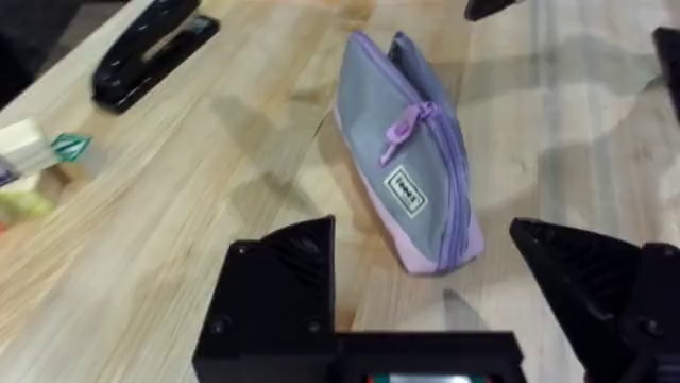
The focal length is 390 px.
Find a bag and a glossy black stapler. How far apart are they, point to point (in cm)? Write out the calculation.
Bag: pixel (395, 115), depth: about 31.1 cm
Glossy black stapler: pixel (168, 32), depth: about 42.8 cm
Offset in the image plane: about 26.1 cm
Depth offset = 42.8 - 31.1 = 11.7 cm
Straight-line distance = sqrt(offset in the image plane^2 + depth offset^2) = sqrt(26.1^2 + 11.7^2) = 28.6 cm
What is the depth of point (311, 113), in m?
0.418
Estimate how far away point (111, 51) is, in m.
0.391
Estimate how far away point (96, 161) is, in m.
0.362
